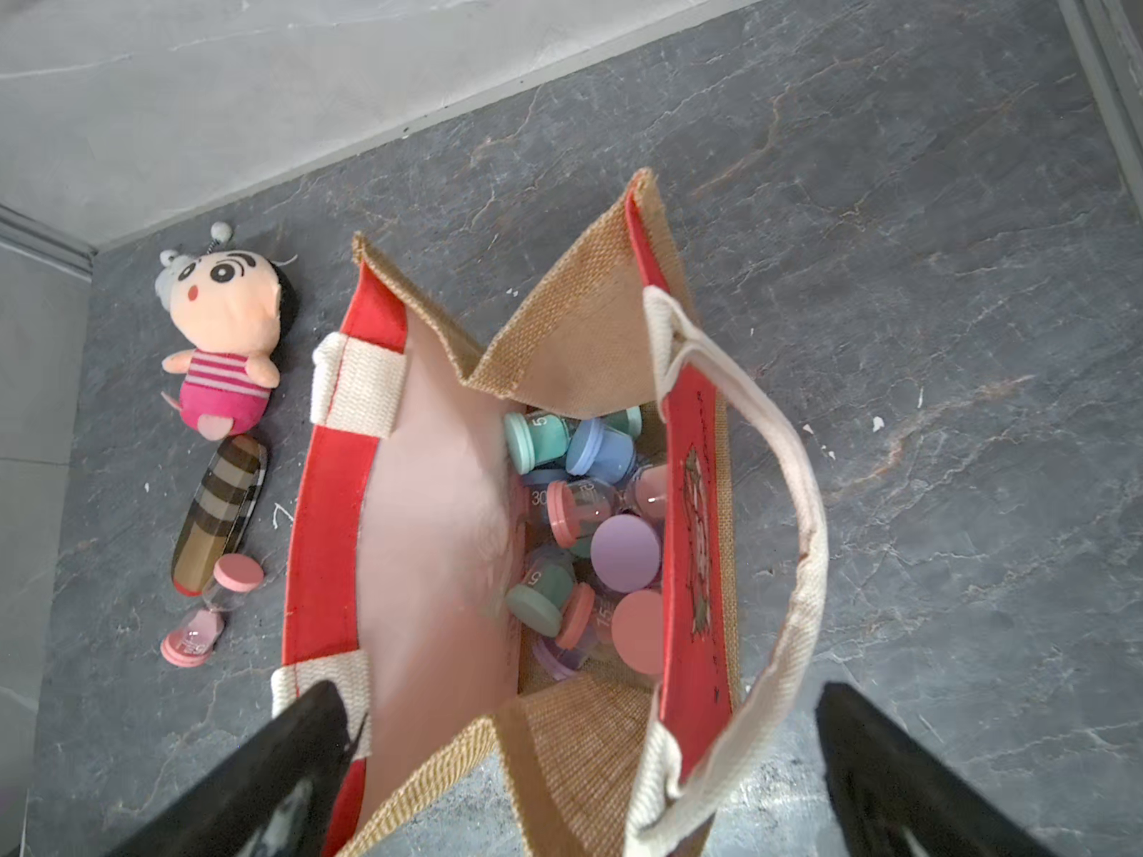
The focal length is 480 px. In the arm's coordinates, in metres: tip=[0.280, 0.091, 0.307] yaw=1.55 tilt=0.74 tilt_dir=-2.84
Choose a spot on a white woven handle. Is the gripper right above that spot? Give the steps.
White woven handle: pixel (667, 810)
Going straight down, the gripper lands at: (698, 588)
Gap right in the picture ≈ 0.006 m (as if seen from straight overhead; perspective puts the point's pixel left of the landing spot)
Gap up in the picture ≈ -0.043 m
Picture right, in the arm's axes = (cos(yaw), sin(yaw)) = (cos(1.55), sin(1.55)) = (0.021, 1.000)
Picture up, in the arm's axes = (-sin(yaw), cos(yaw)) = (-1.000, 0.021)
Move = gap right * picture right + gap up * picture up = 0.006 * (0.021, 1.000) + (-0.043) * (-1.000, 0.021) = (0.043, 0.005) m
Target = tip + move = (0.280, 0.091) + (0.043, 0.005) = (0.323, 0.096) m
Distance to move = sqrt(0.043^2 + 0.005^2) = 0.043 m
Lined up (within 0.02 m)? 0.043 >= 0.02, so no
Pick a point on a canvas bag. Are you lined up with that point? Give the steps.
Canvas bag: pixel (596, 742)
Going straight down, the gripper lands at: (698, 588)
Gap right in the picture ≈ -0.040 m
Gap up in the picture ≈ -0.057 m
Picture right, in the arm's axes = (cos(yaw), sin(yaw)) = (cos(1.55), sin(1.55)) = (0.021, 1.000)
Picture up, in the arm's axes = (-sin(yaw), cos(yaw)) = (-1.000, 0.021)
Move = gap right * picture right + gap up * picture up = -0.040 * (0.021, 1.000) + (-0.057) * (-1.000, 0.021) = (0.056, -0.041) m
Target = tip + move = (0.280, 0.091) + (0.056, -0.041) = (0.336, 0.050) m
Distance to move = sqrt(0.056^2 + (-0.041)^2) = 0.069 m
Lined up (within 0.02 m)? 0.069 >= 0.02, so no
